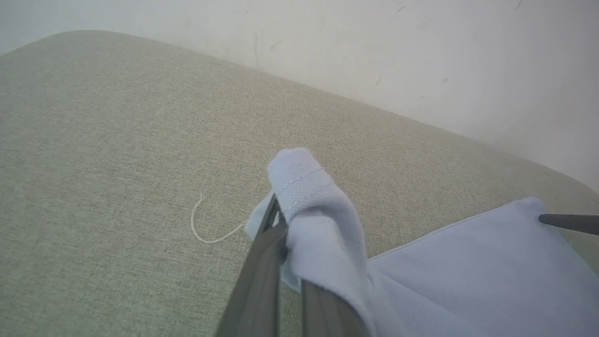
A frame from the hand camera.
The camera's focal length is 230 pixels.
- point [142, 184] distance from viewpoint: 0.179 meters.
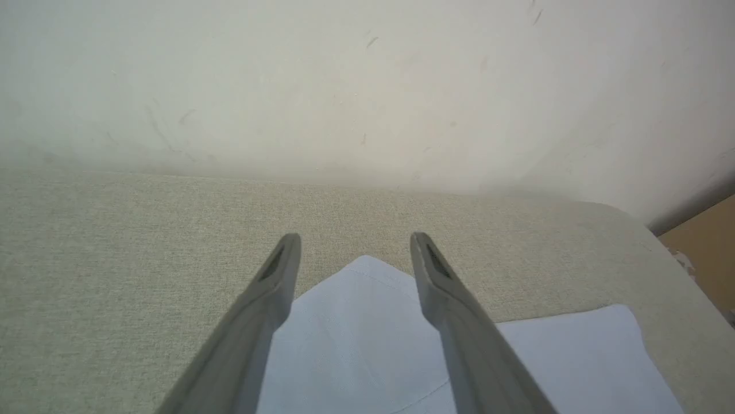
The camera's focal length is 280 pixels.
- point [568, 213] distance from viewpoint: 0.452 meters.
